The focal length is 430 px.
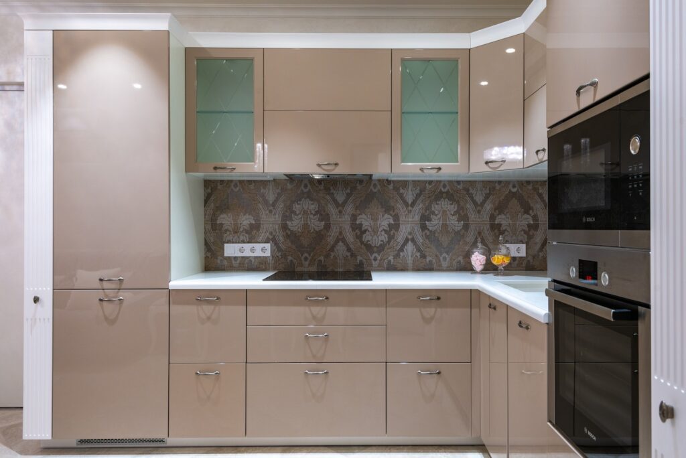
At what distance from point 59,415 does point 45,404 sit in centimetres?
9

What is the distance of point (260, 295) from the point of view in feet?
7.44

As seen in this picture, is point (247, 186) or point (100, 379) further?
point (247, 186)

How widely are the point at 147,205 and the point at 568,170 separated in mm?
1957

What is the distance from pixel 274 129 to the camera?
2.47m

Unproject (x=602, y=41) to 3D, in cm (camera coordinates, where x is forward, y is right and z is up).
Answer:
(111, 67, 49)

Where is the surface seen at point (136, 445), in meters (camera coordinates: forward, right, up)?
(2.32, -1.12, -1.17)

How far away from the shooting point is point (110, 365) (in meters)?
2.23

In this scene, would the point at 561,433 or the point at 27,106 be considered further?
the point at 27,106

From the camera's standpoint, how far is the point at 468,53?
2484 mm

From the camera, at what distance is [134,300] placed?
224 centimetres

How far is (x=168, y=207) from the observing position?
2.26 meters

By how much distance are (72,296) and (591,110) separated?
2443 mm

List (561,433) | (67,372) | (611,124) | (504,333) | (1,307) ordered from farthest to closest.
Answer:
(1,307), (67,372), (504,333), (561,433), (611,124)

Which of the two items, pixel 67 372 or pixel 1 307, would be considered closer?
pixel 67 372

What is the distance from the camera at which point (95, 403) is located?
88.0 inches

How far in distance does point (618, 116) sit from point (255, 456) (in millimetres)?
2220

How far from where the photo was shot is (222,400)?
2264 mm

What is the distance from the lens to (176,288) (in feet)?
7.38

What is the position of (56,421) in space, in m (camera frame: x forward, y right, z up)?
(2.23, -1.49, -1.00)

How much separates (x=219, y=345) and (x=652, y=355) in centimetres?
191

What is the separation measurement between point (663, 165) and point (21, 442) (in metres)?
3.17

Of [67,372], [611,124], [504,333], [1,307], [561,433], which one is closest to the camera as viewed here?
[611,124]
